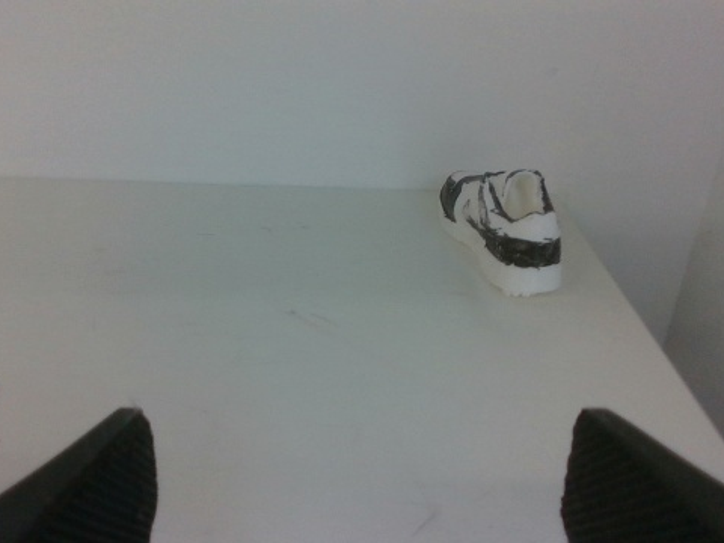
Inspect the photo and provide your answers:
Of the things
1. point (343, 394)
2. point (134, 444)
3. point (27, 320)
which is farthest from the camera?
point (27, 320)

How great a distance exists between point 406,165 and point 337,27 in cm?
13.8

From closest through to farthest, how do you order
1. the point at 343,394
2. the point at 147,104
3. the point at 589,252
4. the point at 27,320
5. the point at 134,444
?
1. the point at 134,444
2. the point at 343,394
3. the point at 27,320
4. the point at 589,252
5. the point at 147,104

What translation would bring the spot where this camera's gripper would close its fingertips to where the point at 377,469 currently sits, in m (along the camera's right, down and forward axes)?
(0.008, 0.063, 0.210)

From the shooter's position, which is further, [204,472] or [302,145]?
[302,145]

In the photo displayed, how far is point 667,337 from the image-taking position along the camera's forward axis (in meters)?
0.717

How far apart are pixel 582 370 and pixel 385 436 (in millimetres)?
135

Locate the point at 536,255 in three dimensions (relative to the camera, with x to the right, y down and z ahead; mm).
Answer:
(116, -11, 463)

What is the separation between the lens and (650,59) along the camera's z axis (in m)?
0.612

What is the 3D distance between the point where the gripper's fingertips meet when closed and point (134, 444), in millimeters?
39

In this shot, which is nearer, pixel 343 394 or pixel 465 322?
pixel 343 394

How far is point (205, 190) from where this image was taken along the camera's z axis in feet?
2.115

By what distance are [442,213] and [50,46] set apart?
0.372 metres

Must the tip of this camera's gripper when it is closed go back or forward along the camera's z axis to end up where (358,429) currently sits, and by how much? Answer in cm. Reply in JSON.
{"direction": "forward", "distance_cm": 23.6}

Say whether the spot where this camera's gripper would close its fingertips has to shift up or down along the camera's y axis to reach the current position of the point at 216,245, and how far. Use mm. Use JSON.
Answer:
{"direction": "up", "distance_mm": 54}

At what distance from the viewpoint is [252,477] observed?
0.320 metres

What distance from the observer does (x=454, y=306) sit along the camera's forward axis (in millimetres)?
470

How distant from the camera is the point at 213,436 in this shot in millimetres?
343

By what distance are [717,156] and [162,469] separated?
567 millimetres

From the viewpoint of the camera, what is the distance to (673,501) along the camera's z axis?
0.293 ft

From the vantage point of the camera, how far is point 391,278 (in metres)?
0.504

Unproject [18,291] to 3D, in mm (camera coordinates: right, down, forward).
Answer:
(-239, 14, 464)

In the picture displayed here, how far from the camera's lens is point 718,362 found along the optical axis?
63.0cm

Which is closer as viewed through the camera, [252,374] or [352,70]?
[252,374]

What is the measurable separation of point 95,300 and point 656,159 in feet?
1.659

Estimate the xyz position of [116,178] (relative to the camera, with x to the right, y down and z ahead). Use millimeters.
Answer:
(-235, -89, 643)

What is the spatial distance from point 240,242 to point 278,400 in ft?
0.679
